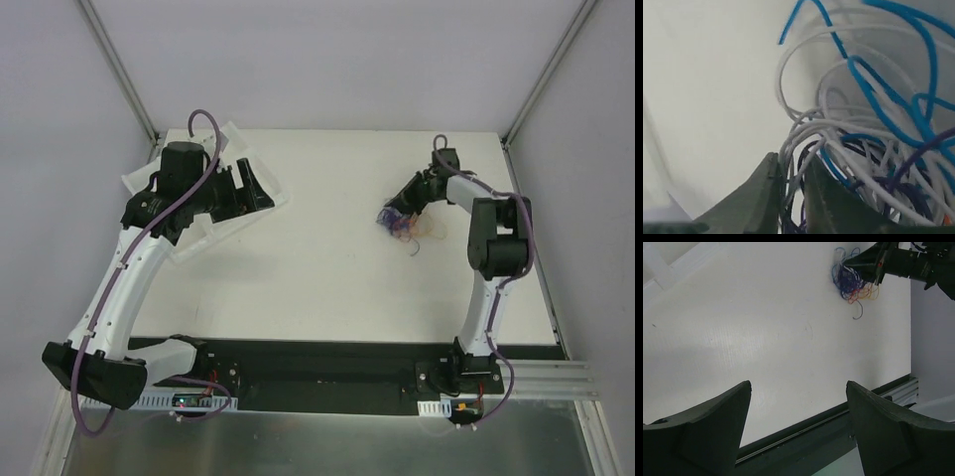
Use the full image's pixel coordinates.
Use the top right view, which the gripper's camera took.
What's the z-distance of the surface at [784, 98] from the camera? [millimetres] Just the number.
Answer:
215
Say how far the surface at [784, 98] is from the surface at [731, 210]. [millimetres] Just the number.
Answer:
136
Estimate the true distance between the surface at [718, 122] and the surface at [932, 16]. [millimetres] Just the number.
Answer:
223
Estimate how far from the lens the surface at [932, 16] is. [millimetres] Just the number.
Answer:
124
